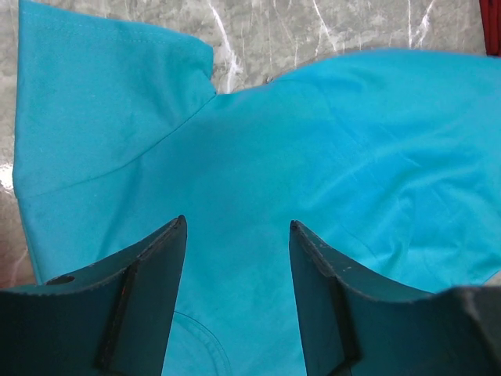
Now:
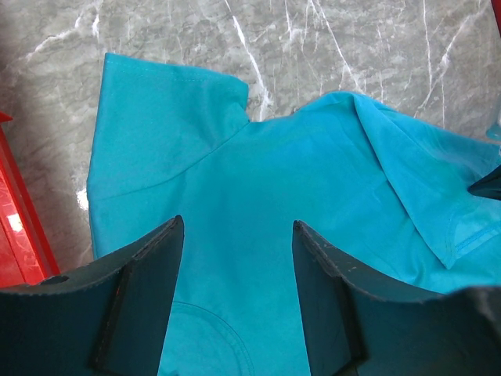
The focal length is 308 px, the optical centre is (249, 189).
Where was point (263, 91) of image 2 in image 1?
[230, 55]
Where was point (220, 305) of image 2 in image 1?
[191, 304]
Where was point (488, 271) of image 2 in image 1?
[455, 242]
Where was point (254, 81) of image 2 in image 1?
[219, 44]
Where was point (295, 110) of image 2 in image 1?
[269, 79]
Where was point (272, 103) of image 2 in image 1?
[240, 71]
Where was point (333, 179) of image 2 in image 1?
[310, 158]
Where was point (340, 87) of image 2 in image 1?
[316, 51]
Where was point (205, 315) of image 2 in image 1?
[174, 316]
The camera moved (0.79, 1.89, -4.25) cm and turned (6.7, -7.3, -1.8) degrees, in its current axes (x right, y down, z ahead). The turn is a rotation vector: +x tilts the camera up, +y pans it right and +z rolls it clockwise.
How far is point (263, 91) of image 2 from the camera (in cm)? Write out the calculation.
Match in image 1: (230, 55)
Lens distortion: small
Corrected for the turn = (230, 55) rotated by (-6.7, 7.3, 1.8) degrees = (273, 96)
Shift in x = 273 − 263 = 10 px
Pixels from centre = 273 − 249 = 24 px
Depth = (focal length × move right − pixels from centre × move ahead) / shift = (308 × 0.79 − 24 × (-4.25)) / 10 = (243.32 − (-102)) / 10 = 345.32 / 10 = 34.5 cm
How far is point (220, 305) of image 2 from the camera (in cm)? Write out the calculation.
Match in image 1: (191, 304)
Lens distortion: small
Corrected for the turn = (191, 304) rotated by (-6.7, 7.3, 1.8) degrees = (225, 343)
Shift in y = 343 − 305 = 38 px
Pixels from centre = 343 − 189 = 154 px
Depth = (focal length × move down − pixels from centre × move ahead) / shift = (308 × 1.89 − 154 × (-4.25)) / 38 = (582.12 − (-654.5)) / 38 = 1236.62 / 38 = 32.5 cm
